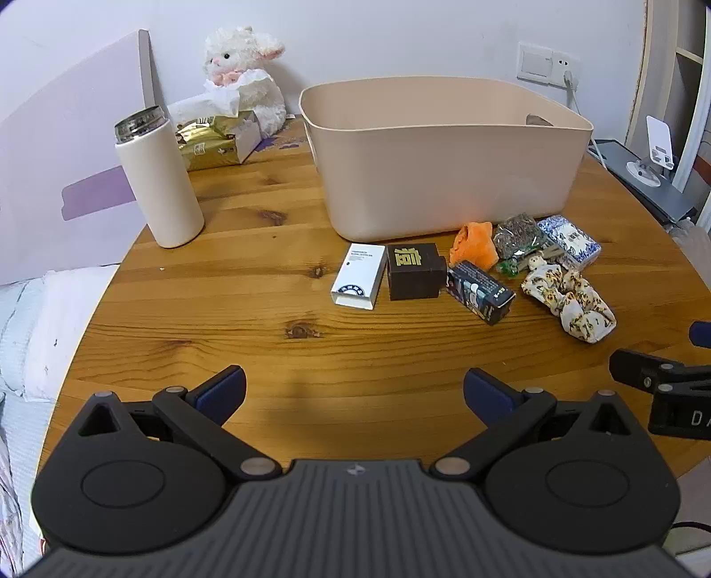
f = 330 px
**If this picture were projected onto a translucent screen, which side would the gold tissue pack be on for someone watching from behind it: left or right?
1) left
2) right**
2) right

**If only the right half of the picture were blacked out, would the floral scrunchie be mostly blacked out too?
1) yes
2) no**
1) yes

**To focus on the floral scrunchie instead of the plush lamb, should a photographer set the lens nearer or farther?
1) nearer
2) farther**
1) nearer

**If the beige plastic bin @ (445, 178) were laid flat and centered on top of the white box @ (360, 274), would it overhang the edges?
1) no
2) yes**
2) yes

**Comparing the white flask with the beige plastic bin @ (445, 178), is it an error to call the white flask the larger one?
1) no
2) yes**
2) yes

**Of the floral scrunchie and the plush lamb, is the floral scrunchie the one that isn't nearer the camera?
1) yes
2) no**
2) no

